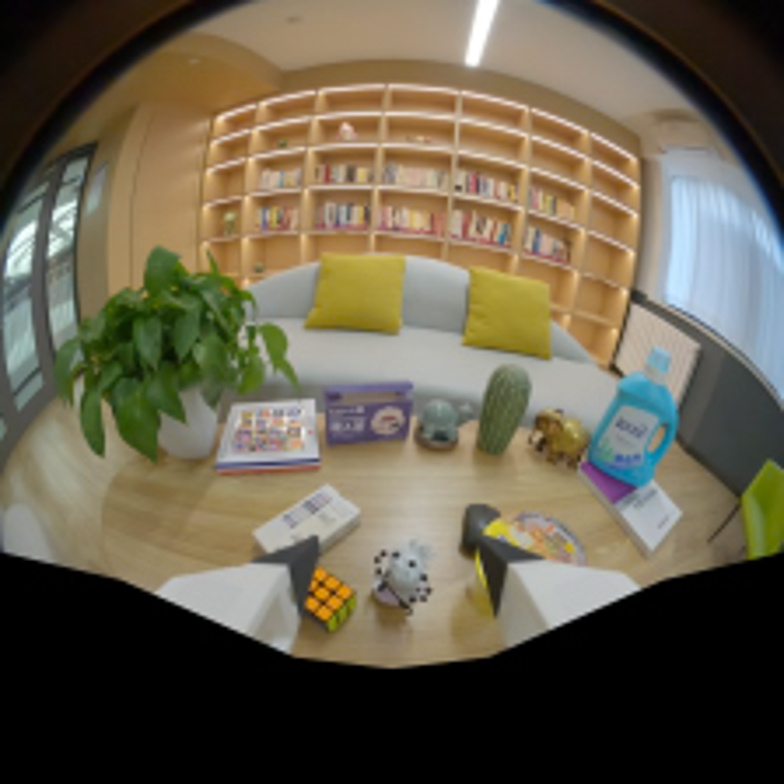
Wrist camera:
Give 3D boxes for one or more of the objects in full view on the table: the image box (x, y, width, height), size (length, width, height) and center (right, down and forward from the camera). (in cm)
- cow figurine: [374, 539, 60, 77]; [6.8, 6.2, 10.2]; [1.4, 21.1, 29.7] cm

